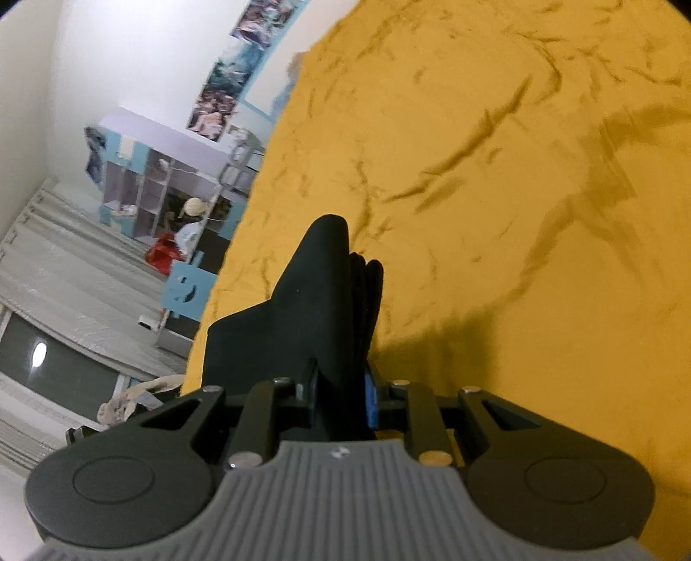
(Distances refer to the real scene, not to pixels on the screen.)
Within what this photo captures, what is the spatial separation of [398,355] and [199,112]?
8.227 ft

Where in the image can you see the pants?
(320, 293)

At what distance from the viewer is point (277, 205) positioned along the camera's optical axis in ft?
3.374

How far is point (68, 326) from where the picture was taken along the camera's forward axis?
2174mm

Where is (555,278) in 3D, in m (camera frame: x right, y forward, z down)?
(0.121, 0.155, -0.006)

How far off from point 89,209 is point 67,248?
1.659 feet

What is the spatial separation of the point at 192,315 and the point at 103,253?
1514mm

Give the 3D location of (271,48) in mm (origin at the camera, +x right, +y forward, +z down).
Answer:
(-447, 1597, -1518)

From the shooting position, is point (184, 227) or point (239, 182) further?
point (184, 227)

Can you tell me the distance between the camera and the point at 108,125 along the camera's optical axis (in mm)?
1753

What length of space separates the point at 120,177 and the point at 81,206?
0.943 meters

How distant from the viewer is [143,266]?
9.444 feet

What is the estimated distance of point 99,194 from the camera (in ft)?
8.293

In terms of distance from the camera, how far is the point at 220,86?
1.842m

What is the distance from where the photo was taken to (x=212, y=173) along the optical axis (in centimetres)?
224.3

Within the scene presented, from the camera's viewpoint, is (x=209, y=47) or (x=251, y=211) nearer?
(x=251, y=211)

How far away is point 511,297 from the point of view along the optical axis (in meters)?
0.179

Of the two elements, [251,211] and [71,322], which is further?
[71,322]
